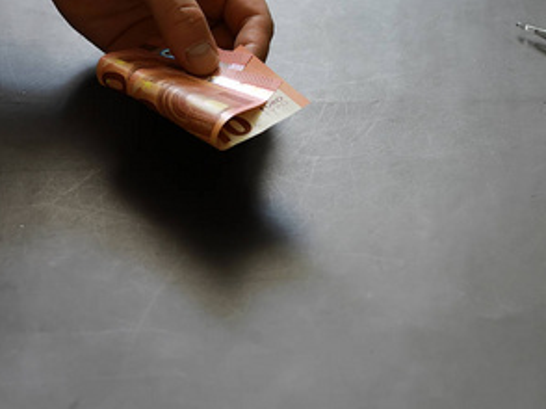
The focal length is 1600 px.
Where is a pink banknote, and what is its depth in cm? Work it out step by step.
Location: (205, 97)
Opposite edges: (97, 71), (298, 110)
Size in pixels = √((298 - 97)² + (110 - 71)²) = 205 px
Physical size ≈ 10.7 cm
Depth = focal length × physical size / size in pixels = 1600 × 10.7 / 205 = 83.5 cm
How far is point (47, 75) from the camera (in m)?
0.912
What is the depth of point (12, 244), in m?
0.812
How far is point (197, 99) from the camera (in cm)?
83.6
